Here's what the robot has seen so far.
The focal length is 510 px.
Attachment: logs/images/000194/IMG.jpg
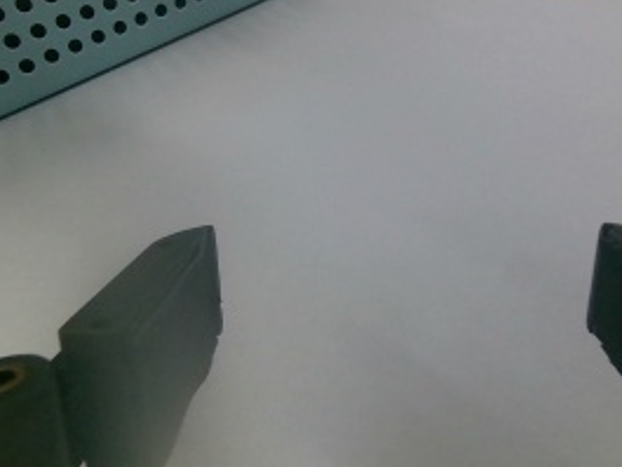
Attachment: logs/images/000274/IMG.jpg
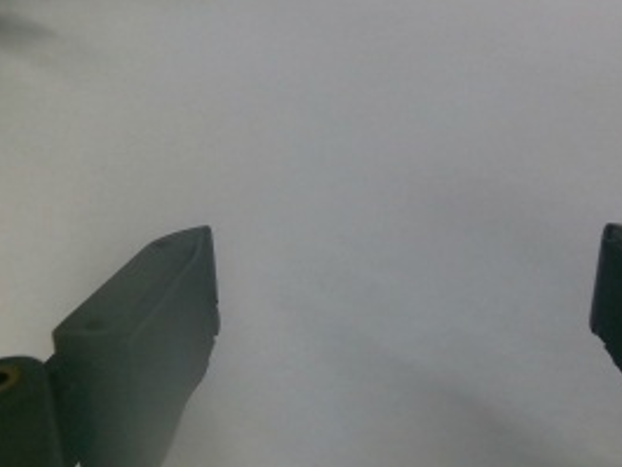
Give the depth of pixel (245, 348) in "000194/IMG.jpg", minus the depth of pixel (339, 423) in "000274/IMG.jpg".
4.7 centimetres.

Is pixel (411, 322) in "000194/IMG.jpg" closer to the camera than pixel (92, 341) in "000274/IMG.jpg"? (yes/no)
No.

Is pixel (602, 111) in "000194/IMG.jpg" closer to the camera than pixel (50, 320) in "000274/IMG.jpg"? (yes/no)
No.

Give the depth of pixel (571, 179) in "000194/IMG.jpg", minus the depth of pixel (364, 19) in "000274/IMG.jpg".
-5.5 centimetres.

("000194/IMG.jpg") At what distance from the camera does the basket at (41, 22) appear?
30.3 centimetres.

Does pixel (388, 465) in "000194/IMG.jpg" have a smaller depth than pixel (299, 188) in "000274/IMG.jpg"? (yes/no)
Yes.

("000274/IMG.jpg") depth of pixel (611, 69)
21.5 centimetres.

